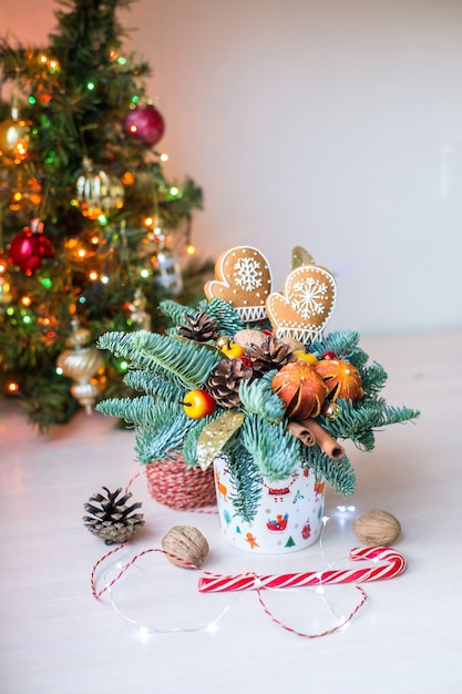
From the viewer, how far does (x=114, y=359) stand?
1122mm

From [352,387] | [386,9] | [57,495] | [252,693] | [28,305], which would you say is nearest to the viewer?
[252,693]

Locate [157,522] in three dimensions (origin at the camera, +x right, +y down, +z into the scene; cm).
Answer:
(-8, 19, 83)

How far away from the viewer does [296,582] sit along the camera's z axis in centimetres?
69

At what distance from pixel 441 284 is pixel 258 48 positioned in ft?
1.82

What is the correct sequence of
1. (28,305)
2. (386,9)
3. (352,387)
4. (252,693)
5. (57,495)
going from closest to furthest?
(252,693) < (352,387) < (57,495) < (28,305) < (386,9)

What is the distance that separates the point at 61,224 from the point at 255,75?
48 centimetres

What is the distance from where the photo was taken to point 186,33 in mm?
1366

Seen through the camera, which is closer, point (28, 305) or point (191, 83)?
point (28, 305)

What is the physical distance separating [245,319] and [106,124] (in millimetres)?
459

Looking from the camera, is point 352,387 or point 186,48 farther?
point 186,48

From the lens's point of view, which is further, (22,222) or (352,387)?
(22,222)

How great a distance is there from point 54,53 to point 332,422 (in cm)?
71

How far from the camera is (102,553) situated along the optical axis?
0.77m

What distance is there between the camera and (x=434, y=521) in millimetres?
788

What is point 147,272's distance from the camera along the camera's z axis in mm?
1115

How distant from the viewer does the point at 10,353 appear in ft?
3.60

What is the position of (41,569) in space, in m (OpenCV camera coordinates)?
(-0.18, 0.21, 0.75)

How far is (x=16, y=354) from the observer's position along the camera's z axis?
1.10 metres

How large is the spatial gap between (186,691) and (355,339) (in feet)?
1.21

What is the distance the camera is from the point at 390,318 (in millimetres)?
1523

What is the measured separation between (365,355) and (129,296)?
441 mm

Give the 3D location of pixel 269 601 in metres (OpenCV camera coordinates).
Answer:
(0.03, 0.22, 0.68)
